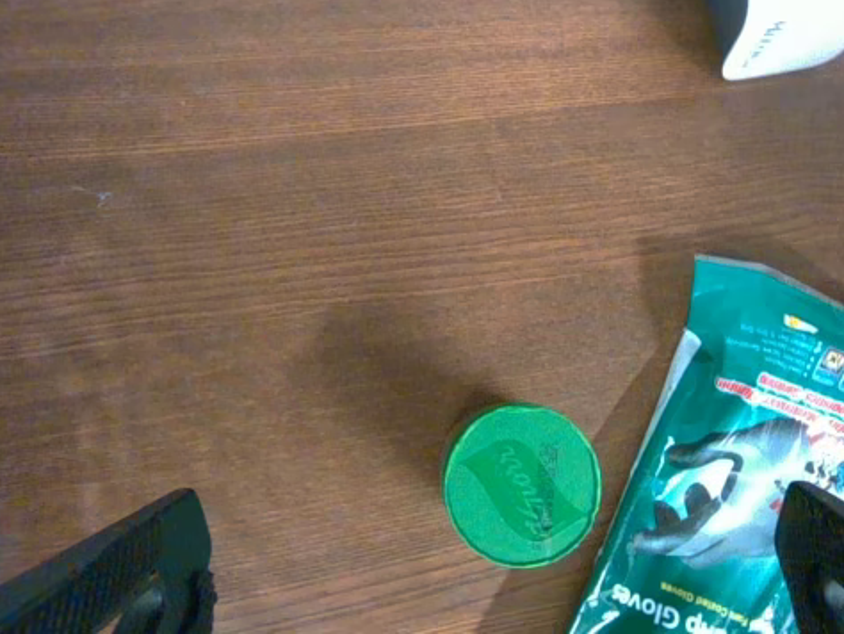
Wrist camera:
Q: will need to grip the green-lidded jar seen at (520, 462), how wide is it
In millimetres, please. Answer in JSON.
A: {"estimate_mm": 65}
